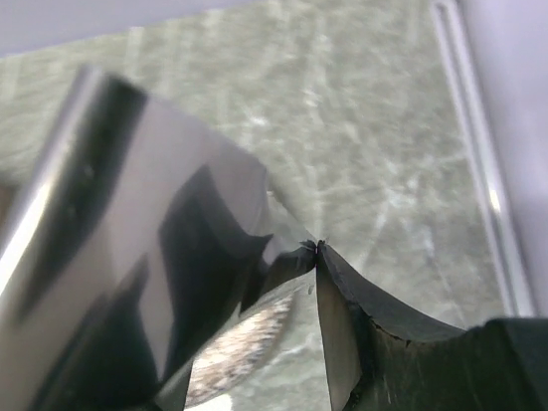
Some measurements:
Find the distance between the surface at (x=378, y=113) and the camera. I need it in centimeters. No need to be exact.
41 cm

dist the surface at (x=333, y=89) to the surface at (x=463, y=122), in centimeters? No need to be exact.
14 cm

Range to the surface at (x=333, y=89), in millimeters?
420 mm

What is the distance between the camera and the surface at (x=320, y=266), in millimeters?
131 mm

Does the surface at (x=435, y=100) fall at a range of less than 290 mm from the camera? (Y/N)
N

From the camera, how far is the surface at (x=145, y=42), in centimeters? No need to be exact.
44 cm

